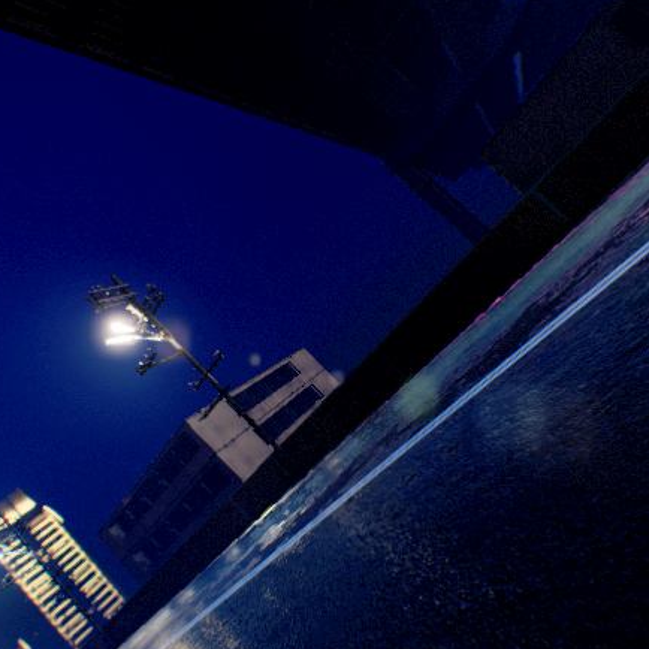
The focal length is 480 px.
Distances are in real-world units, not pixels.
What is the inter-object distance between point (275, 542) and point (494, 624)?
290 inches

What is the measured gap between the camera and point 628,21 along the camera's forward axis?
20.0 meters

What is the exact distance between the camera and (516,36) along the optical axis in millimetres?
43225

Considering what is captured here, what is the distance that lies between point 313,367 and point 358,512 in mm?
41835

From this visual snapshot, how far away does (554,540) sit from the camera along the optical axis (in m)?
1.97

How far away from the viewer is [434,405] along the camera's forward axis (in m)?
6.95

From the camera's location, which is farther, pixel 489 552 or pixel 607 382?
pixel 607 382

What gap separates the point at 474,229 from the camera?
46.4 metres

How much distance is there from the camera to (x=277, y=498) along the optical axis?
16.6 m

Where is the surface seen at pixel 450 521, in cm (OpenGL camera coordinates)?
(79, -125, -297)

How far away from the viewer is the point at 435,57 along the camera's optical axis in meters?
38.2

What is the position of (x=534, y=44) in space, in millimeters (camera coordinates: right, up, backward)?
(26370, 35098, -66797)

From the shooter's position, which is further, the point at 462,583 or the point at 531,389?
the point at 531,389

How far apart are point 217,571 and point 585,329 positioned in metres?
12.3

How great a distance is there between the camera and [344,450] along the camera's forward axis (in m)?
12.1

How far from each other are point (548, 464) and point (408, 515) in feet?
4.74

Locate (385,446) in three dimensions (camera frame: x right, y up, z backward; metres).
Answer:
(0.94, -1.96, -7.49)

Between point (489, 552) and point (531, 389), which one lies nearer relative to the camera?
point (489, 552)

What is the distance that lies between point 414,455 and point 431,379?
4.74 meters

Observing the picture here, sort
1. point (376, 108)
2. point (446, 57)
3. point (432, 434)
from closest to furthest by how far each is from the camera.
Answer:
point (432, 434) → point (376, 108) → point (446, 57)

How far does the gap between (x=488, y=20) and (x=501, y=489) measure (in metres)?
48.6

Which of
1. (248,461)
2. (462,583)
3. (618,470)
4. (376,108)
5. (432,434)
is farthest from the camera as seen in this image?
(376,108)

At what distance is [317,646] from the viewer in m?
2.92
